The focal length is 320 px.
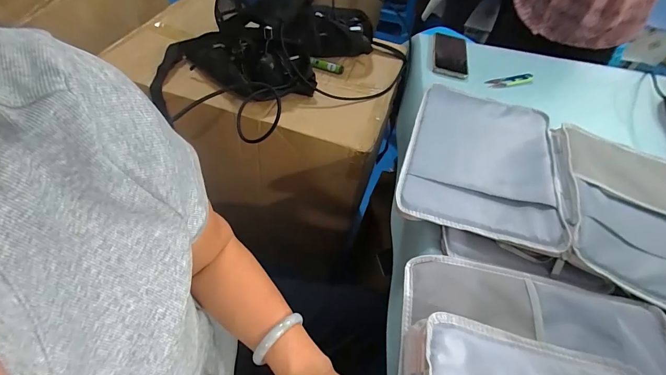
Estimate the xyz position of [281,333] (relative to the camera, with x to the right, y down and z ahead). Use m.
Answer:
(-0.055, 0.155, 0.338)

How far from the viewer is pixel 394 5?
7.289 feet

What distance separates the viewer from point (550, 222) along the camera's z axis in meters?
0.43

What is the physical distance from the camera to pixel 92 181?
173mm

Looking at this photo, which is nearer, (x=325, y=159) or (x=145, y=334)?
(x=145, y=334)

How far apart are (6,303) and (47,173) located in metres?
0.06

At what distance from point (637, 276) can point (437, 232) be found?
0.789 ft

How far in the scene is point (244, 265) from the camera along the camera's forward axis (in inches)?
14.37

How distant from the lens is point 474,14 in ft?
5.19

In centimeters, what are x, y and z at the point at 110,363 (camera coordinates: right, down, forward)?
(-14.2, 11.2, 20.0)

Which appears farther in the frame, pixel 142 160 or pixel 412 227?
pixel 412 227

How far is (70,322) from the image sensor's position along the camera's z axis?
0.566ft

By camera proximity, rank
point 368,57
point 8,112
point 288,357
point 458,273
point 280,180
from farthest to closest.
point 368,57
point 280,180
point 458,273
point 288,357
point 8,112

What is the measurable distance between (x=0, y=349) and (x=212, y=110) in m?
0.52

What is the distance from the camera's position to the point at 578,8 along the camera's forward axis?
845mm

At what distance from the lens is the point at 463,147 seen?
524 millimetres

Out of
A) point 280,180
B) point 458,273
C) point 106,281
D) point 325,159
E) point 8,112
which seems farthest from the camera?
point 280,180

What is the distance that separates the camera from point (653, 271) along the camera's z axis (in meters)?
0.41

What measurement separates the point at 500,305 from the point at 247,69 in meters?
0.57

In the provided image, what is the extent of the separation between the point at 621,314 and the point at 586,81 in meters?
0.56

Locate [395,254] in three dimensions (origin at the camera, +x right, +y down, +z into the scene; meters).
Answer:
(0.096, 0.102, 0.489)

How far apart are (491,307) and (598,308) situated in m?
0.13
